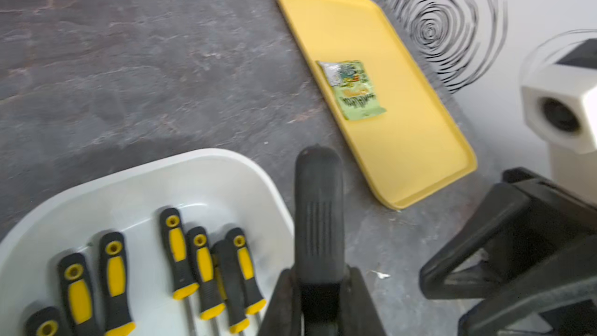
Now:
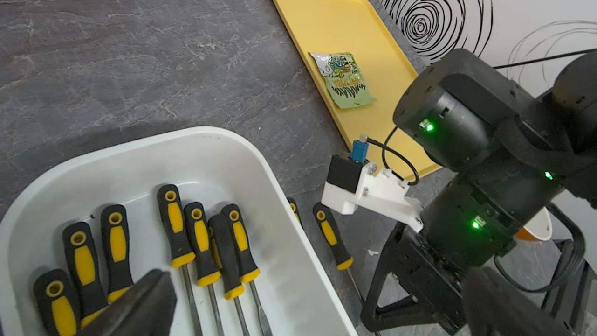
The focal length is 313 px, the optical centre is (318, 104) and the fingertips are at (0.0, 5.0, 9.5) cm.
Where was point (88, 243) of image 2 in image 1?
[84, 277]
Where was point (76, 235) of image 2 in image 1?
[71, 268]
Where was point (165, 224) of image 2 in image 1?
[166, 252]
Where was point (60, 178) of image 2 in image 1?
[53, 211]
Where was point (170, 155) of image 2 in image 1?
[172, 178]
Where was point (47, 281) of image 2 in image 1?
[39, 321]
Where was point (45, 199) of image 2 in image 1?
[37, 234]
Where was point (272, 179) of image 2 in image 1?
[279, 203]
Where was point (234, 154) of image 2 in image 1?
[239, 176]
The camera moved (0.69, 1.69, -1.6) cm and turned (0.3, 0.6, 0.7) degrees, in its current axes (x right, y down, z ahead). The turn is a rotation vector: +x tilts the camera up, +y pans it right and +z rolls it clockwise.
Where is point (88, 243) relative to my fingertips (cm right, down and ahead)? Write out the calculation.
In image 1: (84, 277)
Lens distortion: small
With the camera's turn undone = (84, 277) rotated by (-0.3, -0.6, -0.7) degrees = (80, 283)
Shift in y = 283 - 243 = 40 px
Pixels from centre = 283 - 104 = 179 px
Depth = (focal length · move down - pixels from centre · move ahead) / shift = (313 · 1.69 - 179 · (-1.6)) / 40 = (528.97 - (-286.4)) / 40 = 815.37 / 40 = 20.4 cm
Right of the camera ≈ -15.0 cm
Down from the camera ≈ 8.5 cm
Offset = (right, down, depth) - fingertips = (-15.0, 8.5, 20.4) - (0.0, 5.0, 9.5) = (-15.0, 3.5, 10.9) cm
Would closing now pinch that exact spot? no
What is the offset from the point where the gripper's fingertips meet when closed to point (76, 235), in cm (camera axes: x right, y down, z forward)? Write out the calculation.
In image 1: (71, 268)
Lens distortion: small
With the camera's turn undone = (71, 268) rotated by (-0.3, -0.6, -0.7) degrees = (67, 275)
Shift in y = 275 - 235 = 40 px
Pixels from centre = 275 - 104 = 171 px
Depth = (focal length · move down - pixels from centre · move ahead) / shift = (313 · 1.69 - 171 · (-1.6)) / 40 = (528.97 - (-273.6)) / 40 = 802.57 / 40 = 20.1 cm
Right of the camera ≈ -15.5 cm
Down from the camera ≈ 7.9 cm
Offset = (right, down, depth) - fingertips = (-15.5, 7.9, 20.1) - (0.0, 5.0, 9.5) = (-15.5, 2.9, 10.6) cm
Would closing now pinch that exact spot? no
